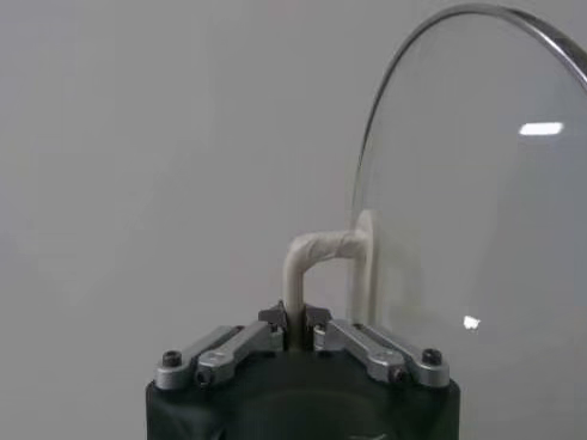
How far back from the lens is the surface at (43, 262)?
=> The depth is 46.0 cm.
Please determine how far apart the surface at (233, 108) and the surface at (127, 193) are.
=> It's about 15.8 cm.
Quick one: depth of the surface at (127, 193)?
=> It's about 44.6 cm away.
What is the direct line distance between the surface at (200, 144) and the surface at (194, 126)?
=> I'd say 2.1 cm.
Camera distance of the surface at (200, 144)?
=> Looks like 43.6 cm.
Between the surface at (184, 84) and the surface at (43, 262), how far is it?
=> Roughly 27.6 cm in a straight line.
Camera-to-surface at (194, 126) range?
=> The camera is 43.6 cm from the surface at (194, 126).
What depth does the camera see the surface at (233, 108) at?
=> Maybe 43.1 cm.
